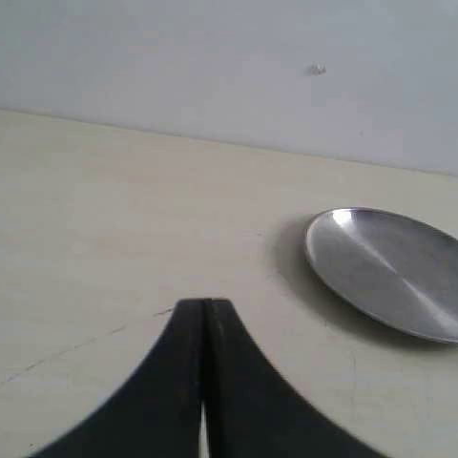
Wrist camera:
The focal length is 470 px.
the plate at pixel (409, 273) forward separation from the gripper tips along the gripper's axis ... 33.0 centimeters
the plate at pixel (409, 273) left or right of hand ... right
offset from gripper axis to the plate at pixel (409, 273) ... right by 21.1 centimeters, then down by 16.1 centimeters
